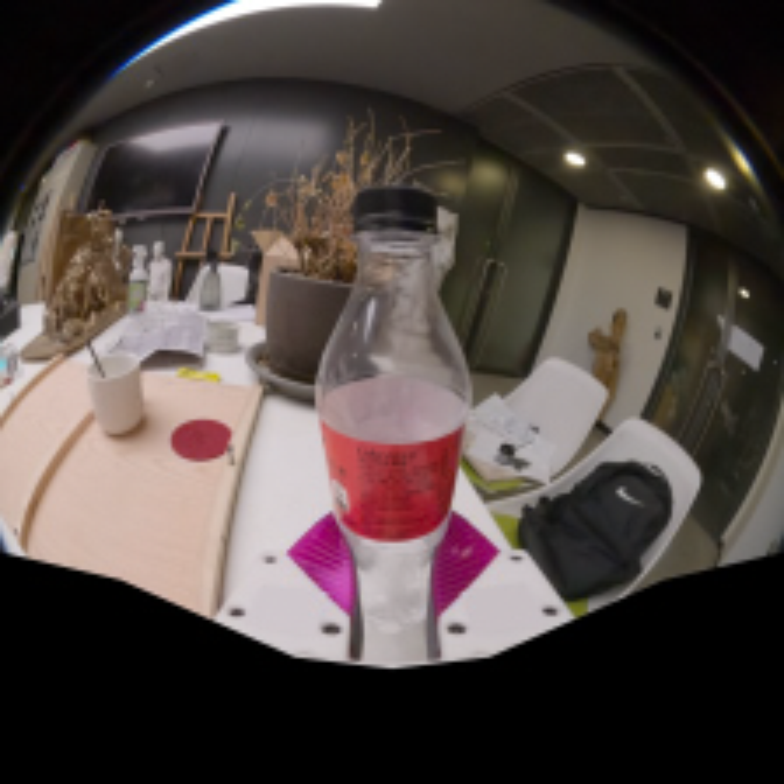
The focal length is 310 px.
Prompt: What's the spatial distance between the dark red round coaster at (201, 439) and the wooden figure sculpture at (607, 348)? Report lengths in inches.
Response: Best guess: 134 inches.

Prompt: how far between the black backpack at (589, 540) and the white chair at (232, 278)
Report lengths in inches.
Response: approx 81 inches

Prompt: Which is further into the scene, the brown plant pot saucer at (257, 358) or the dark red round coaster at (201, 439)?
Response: The brown plant pot saucer is more distant.

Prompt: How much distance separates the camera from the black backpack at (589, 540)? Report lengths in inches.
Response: I'd estimate 21 inches.

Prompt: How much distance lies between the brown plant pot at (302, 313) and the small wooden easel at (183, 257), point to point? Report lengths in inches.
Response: 92 inches or so.

